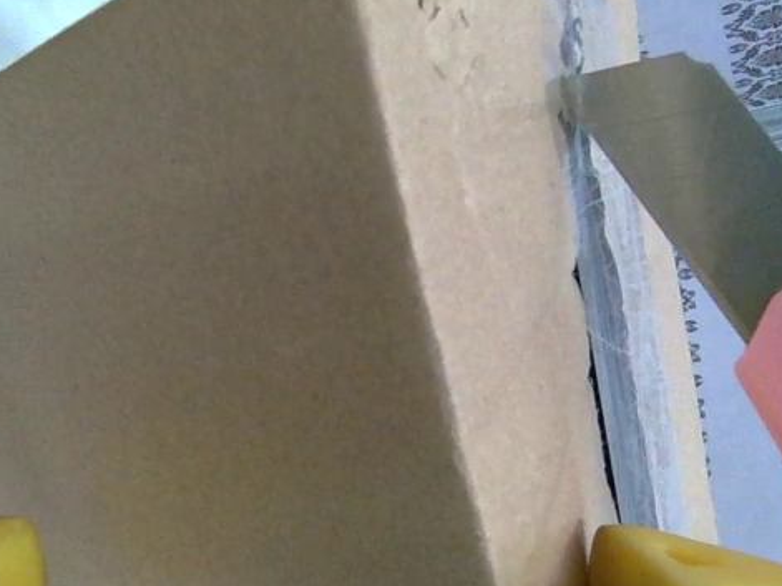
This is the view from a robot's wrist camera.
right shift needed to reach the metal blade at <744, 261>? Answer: yes
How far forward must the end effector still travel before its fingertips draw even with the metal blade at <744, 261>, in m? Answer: 0.020 metres
